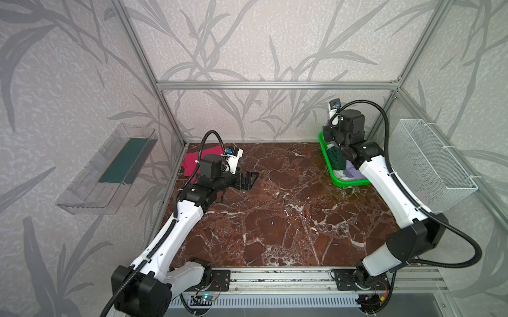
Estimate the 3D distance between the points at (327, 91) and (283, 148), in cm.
41.2
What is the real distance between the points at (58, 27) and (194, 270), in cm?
79.4
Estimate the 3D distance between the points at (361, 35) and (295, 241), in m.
0.93
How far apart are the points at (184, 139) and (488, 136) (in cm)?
138.7
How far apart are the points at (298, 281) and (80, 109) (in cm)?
95.5
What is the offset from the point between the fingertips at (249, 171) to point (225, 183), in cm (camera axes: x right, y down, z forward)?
-6.7, 3.2, -12.7
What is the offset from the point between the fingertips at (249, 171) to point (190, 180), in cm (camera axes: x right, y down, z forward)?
-15.9, 1.3, -18.3
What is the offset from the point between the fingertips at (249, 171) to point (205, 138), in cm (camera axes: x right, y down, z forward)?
-11.3, -11.0, -19.2
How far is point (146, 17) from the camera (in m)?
0.76
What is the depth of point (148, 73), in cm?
89.8
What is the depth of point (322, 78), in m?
0.97
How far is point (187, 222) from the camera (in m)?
0.48
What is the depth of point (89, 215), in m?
0.63
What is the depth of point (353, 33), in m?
0.82
